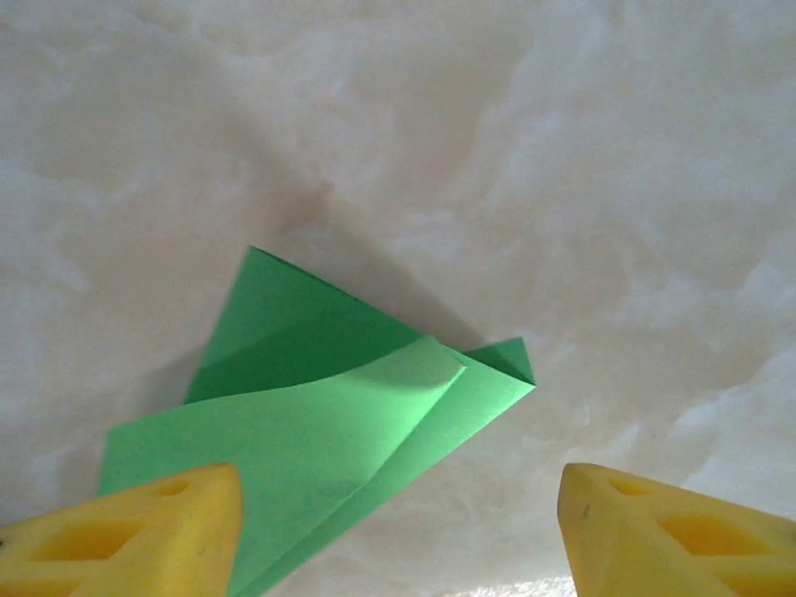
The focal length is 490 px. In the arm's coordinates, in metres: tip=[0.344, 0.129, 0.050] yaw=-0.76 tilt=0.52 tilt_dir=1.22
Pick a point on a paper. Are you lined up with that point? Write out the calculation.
Paper: pixel (330, 401)
Where the gripper would land: (433, 438)
Offset right in the image ~ -0.024 m
Offset up in the image ~ 0.012 m
Image right, in the arm's axes = (cos(yaw), sin(yaw)) = (cos(-0.76), sin(-0.76)) = (0.725, -0.689)
Image up, in the arm's axes = (-sin(yaw), cos(yaw)) = (0.689, 0.725)
Move = offset right * image right + offset up * image up = -0.024 * (0.725, -0.689) + 0.012 * (0.689, 0.725) = (-0.009, 0.025) m
New position = tip + move = (0.344, 0.129) + (-0.009, 0.025) = (0.335, 0.154) m
Length of the move = sqrt((-0.009)**2 + 0.025**2) = 0.027 m
Lined up (within 0.02 m)? 0.027 >= 0.02, so no
